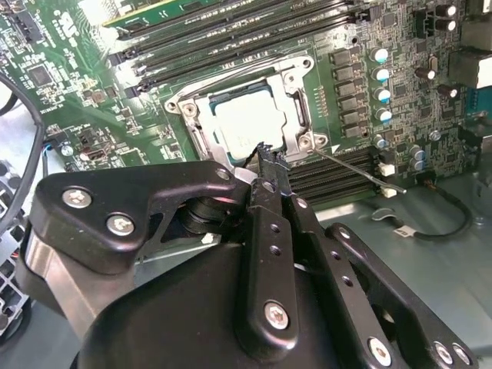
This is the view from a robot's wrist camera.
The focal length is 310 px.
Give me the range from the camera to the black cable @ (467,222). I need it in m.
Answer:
0.198 metres
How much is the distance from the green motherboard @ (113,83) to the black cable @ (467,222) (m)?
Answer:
0.251 metres
